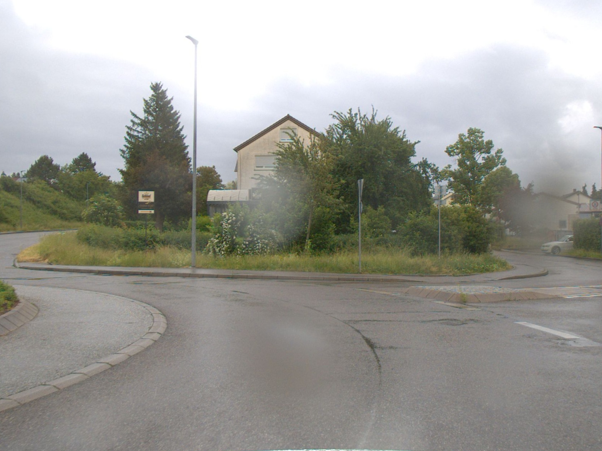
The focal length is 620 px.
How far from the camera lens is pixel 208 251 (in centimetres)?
2750

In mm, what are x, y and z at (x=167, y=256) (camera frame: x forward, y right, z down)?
(23724, -5080, 1113)

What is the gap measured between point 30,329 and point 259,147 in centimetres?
5677

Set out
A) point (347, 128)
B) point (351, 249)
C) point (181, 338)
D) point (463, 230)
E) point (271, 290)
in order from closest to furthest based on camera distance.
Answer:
point (181, 338) → point (271, 290) → point (351, 249) → point (463, 230) → point (347, 128)

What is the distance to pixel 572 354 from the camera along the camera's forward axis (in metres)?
7.60

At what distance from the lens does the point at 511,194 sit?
62.4 m

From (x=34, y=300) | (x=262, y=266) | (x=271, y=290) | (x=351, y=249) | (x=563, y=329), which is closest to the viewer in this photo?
(x=563, y=329)

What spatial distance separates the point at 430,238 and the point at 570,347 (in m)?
20.9

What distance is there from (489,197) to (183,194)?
3519cm

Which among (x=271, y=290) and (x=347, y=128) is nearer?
(x=271, y=290)

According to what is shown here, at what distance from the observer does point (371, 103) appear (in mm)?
33098

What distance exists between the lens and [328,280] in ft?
63.4

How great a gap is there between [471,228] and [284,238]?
9166 millimetres

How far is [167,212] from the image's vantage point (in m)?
57.3

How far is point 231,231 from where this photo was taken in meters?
25.9

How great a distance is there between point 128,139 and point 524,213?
4864 cm

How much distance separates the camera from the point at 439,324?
9.80 meters

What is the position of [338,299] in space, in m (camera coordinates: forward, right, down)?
(12.69, 0.77, 1.45)

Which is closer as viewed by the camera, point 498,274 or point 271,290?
point 271,290

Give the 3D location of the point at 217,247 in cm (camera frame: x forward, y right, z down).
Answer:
(2583, -347, 87)

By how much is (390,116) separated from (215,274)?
66.2 feet

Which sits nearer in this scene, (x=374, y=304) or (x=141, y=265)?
(x=374, y=304)

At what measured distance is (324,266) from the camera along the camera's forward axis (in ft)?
72.8
